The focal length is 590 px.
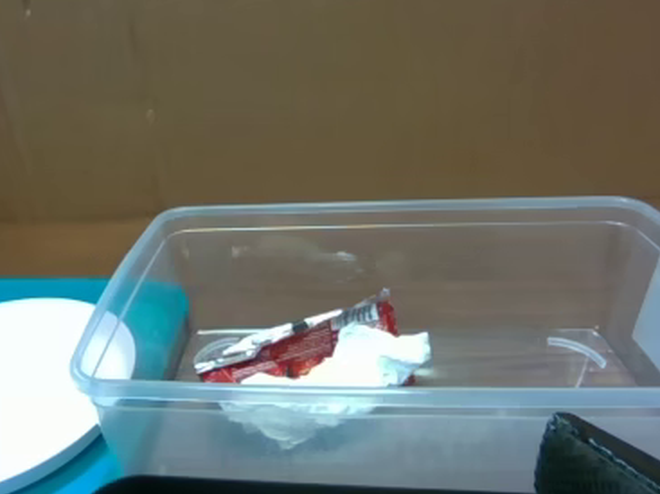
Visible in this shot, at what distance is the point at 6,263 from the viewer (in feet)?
1.776

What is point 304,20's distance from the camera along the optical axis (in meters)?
0.543

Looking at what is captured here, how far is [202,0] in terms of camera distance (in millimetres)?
529

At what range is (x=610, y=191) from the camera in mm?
642

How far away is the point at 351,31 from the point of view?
0.550 metres

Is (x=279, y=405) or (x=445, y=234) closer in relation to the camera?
(x=279, y=405)

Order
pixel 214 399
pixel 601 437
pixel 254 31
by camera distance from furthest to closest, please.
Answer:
1. pixel 254 31
2. pixel 214 399
3. pixel 601 437

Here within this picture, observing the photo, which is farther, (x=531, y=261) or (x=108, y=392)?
(x=531, y=261)

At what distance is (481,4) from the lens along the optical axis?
1.787 feet

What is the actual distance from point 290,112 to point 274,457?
1.293ft

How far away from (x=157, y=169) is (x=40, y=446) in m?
0.350

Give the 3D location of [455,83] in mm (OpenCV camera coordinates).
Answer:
(120, -159, 580)

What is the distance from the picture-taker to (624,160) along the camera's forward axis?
0.626 meters

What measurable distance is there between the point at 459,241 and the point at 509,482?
0.567 ft

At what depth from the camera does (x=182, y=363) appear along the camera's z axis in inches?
15.79

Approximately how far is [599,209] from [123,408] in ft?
1.029

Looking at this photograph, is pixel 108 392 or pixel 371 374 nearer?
pixel 108 392

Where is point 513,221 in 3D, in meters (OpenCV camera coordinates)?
(0.119, -0.017, 0.401)

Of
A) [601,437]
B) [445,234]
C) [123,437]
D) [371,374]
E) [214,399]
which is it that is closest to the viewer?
[601,437]

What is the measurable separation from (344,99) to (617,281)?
0.298m

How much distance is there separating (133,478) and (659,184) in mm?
596

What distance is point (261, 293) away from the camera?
1.377 feet

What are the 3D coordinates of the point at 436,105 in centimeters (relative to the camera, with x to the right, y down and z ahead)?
(10.3, -14.1, 58.9)
